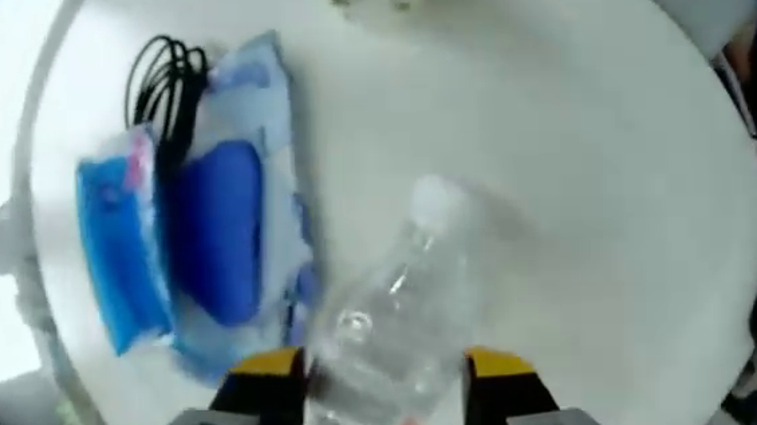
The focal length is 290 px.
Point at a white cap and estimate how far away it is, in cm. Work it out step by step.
Location: (442, 204)
Opposite edges: (412, 197), (474, 215)
Apparent size = sqrt((474 - 412)**2 + (215 - 197)**2) = 65 px
Real size ~ 3.0 cm
Distance from the camera = focal length * real size / apparent size = 290 * 3.0 / 65 = 13.4 cm
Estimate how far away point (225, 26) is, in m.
0.15
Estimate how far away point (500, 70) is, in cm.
11.5
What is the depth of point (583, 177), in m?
0.11
